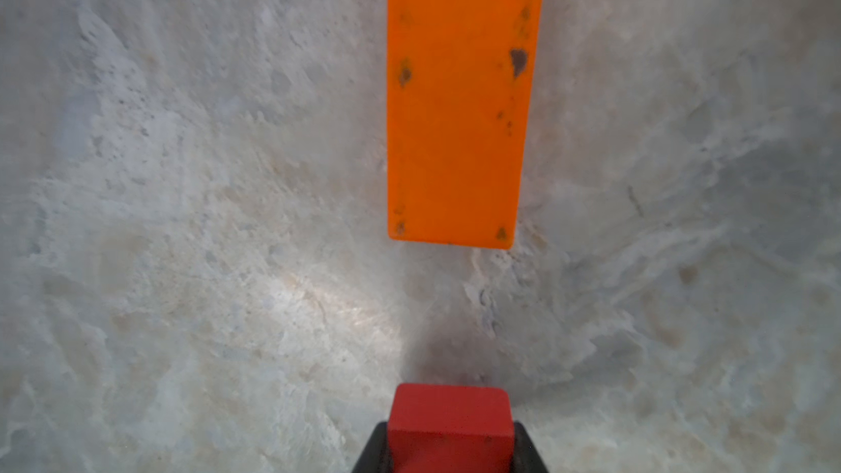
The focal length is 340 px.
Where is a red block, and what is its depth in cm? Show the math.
Pixel: (450, 426)
Opposite edges: (391, 454), (511, 460)
Span in pixels = √((511 − 391)² + (460 − 454)²) = 120 px
Physical span ≈ 2.8 cm
Distance = focal length × physical span ÷ span in pixels = 340 × 2.8 ÷ 120 = 7.9 cm
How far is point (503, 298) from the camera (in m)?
0.10
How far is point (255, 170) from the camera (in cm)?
9.1
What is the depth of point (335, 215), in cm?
9.3
